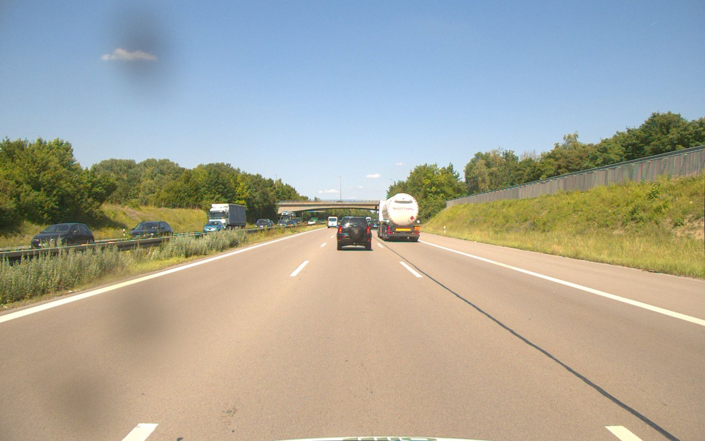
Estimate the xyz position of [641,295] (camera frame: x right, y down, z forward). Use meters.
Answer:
(6.05, 1.60, 12.68)

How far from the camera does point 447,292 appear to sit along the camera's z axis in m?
12.7

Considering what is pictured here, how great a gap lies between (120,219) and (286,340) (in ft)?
258

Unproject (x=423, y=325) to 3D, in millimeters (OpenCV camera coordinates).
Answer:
(966, 1517, 8728)

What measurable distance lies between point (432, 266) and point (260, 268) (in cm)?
580

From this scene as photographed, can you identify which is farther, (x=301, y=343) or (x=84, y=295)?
(x=84, y=295)

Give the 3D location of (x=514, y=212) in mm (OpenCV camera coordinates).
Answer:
(16009, -443, 60927)

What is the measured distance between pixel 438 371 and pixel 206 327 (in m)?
3.76

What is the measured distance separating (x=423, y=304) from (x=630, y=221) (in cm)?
2616

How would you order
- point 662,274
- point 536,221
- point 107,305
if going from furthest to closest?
1. point 536,221
2. point 662,274
3. point 107,305

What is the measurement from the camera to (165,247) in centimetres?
2245

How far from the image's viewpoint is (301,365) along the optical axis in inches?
244

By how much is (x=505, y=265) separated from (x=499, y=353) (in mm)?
14520

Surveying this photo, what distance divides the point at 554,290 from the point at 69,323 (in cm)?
990

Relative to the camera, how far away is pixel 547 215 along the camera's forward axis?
4708cm

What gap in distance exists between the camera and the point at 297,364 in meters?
6.37

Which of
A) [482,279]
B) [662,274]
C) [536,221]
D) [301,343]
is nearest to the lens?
[301,343]

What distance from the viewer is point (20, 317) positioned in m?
9.13

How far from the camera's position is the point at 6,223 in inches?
2047

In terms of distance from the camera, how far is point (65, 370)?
5.95 metres

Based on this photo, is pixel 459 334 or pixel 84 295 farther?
pixel 84 295

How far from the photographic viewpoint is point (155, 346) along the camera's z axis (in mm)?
7142

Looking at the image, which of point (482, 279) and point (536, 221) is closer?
point (482, 279)
